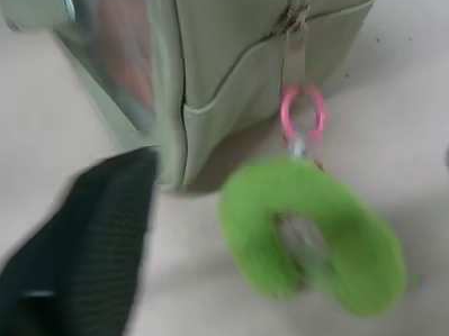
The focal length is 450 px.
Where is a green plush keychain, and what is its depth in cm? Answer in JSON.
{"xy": [277, 236], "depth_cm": 15.3}
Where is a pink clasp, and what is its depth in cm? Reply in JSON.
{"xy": [293, 92], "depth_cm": 18.6}
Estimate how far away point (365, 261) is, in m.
0.14
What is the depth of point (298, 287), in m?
0.16
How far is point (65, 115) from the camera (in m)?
0.21
